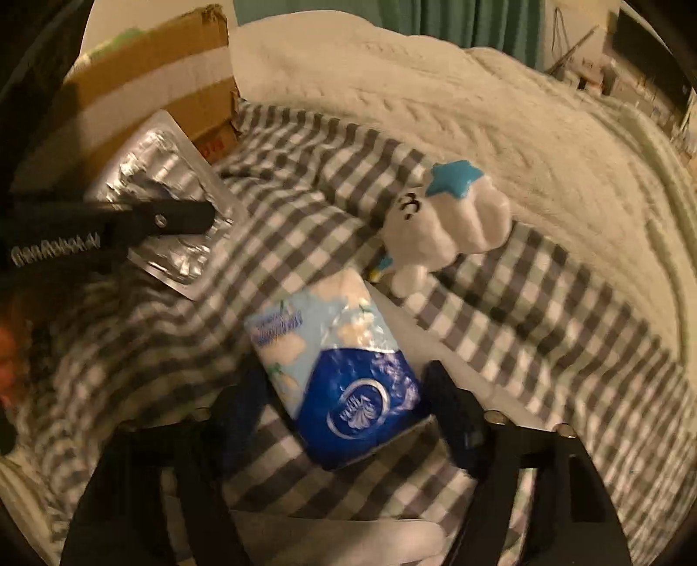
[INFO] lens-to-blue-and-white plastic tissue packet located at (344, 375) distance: 10cm
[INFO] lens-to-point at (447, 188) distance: 10cm
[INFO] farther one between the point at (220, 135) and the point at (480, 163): The point at (220, 135)
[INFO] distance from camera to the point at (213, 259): 15cm
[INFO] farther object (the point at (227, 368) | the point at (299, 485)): The point at (227, 368)
